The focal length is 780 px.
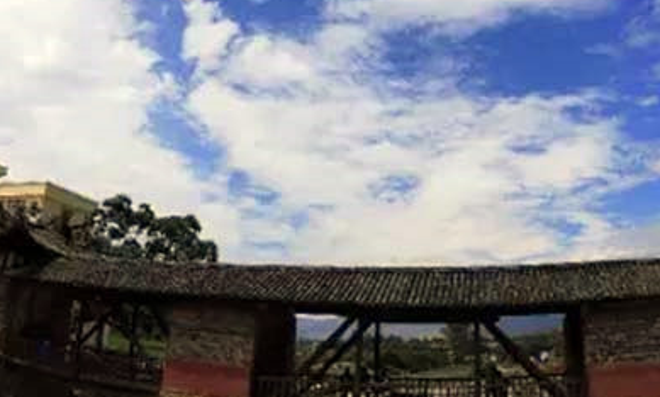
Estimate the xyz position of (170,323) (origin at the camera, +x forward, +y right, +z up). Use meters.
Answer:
(17.07, -3.39, -2.65)

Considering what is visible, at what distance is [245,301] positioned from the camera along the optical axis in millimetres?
16595

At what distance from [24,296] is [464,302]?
10.8 m

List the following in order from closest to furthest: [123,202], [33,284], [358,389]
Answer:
[358,389] < [33,284] < [123,202]

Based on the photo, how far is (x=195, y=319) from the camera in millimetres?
16988

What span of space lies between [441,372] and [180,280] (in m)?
31.8

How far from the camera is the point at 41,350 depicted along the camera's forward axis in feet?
62.9

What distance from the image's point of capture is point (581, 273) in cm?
1647

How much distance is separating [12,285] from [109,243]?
23981 millimetres

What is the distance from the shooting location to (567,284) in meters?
16.1

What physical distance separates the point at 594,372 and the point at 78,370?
11320 mm

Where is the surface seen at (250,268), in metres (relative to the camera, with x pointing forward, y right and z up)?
(17.63, -1.75, -1.55)

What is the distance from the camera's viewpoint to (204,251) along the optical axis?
4642cm

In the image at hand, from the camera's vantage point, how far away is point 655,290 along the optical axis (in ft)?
50.6

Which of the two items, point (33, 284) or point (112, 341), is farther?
point (112, 341)

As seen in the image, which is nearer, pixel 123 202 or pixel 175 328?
pixel 175 328

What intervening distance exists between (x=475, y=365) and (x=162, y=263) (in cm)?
746

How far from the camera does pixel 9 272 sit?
18.9m

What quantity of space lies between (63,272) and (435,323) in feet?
28.2

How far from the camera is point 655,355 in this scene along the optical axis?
15.5m

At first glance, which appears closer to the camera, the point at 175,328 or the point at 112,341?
the point at 175,328

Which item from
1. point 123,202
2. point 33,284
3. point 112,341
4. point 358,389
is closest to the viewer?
point 358,389

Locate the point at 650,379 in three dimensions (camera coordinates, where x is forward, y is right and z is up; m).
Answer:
(15.40, 6.40, -3.58)
